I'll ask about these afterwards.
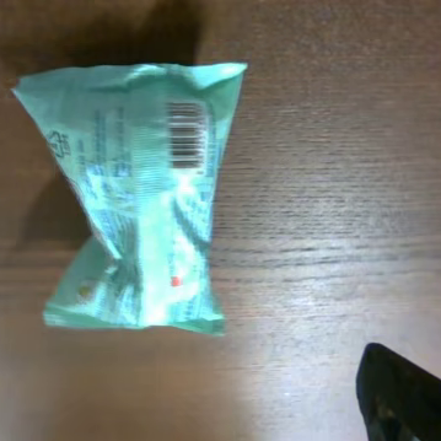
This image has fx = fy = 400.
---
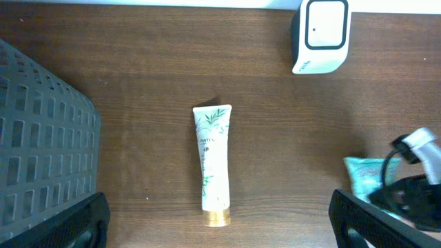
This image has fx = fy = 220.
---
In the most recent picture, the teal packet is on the right.
